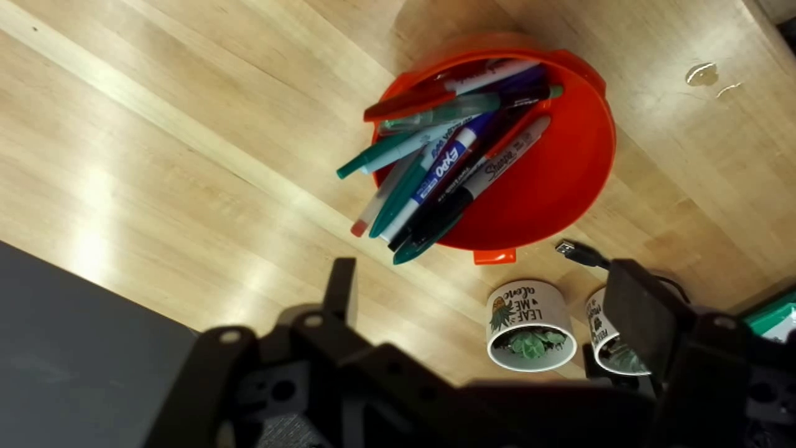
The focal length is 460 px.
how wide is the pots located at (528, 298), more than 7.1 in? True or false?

false

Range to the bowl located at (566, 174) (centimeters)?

31.0 cm

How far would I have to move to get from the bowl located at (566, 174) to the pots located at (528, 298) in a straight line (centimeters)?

15.2 cm

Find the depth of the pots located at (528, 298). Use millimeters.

422 mm

